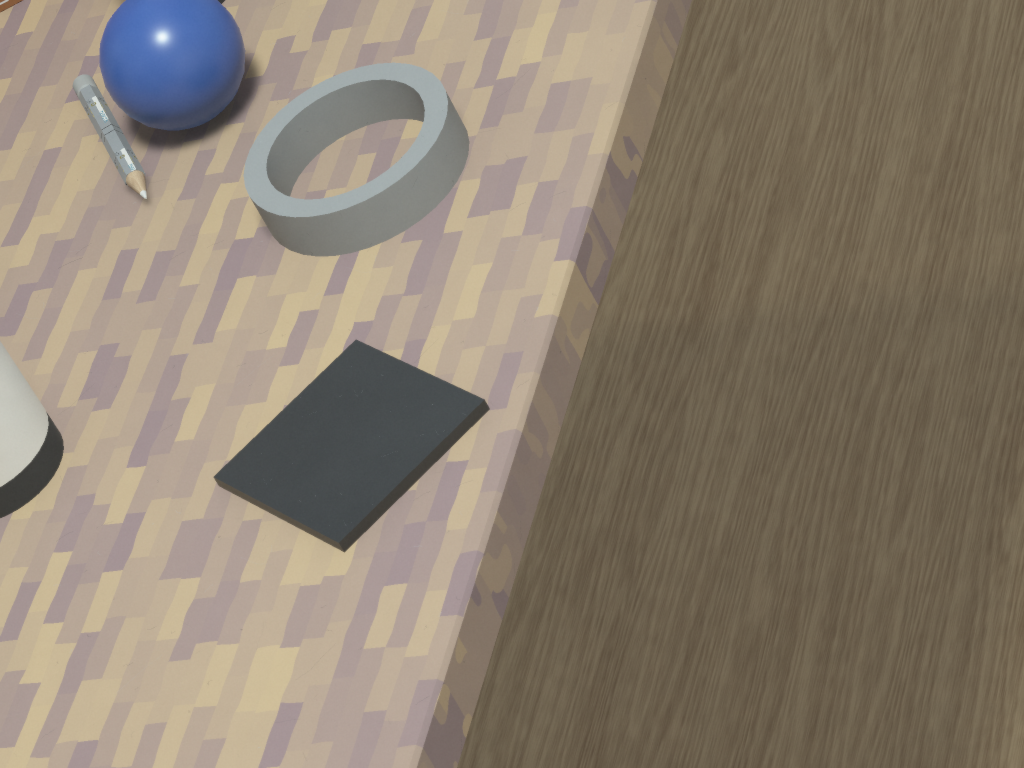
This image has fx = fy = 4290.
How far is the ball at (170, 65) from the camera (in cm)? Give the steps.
Actual size ≈ 6.6 cm
Endpoints: (99, 65), (244, 65)
Size in the image = 244 − 99 = 145 px
Depth = focal length × actual size / size in the image = 4290 × 6.6 / 145 = 195.3 cm
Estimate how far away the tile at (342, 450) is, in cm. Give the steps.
Actual size ≈ 8.8 cm
Endpoints: (277, 516), (424, 371)
Size in the image = √((424 − 277)² + (516 − 371)²) = 206 px
Depth = focal length × actual size / size in the image = 4290 × 8.8 / 206 = 183.3 cm
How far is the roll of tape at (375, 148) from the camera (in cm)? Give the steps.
Actual size ≈ 9.6 cm
Endpoints: (259, 212), (453, 107)
Size in the image = √((453 − 259)² + (212 − 107)²) = 221 px
Depth = focal length × actual size / size in the image = 4290 × 9.6 / 221 = 186.4 cm
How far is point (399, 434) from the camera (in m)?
1.750
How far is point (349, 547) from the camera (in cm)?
172.1
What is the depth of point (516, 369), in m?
1.760
